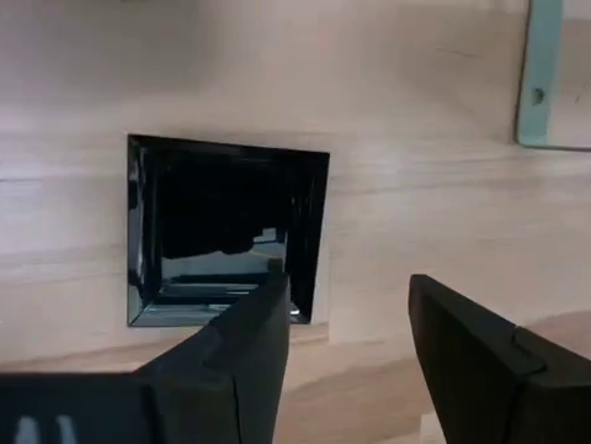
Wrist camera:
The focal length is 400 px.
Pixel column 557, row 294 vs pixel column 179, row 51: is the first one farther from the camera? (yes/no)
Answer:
yes
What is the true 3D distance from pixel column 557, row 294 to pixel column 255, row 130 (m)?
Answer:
0.169
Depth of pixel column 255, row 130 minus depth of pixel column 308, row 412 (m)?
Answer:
-0.034
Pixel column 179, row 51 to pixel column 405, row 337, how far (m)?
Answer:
0.148
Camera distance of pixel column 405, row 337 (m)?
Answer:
0.180
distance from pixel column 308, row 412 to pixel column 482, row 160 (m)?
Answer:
0.135
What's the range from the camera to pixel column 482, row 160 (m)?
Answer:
0.166
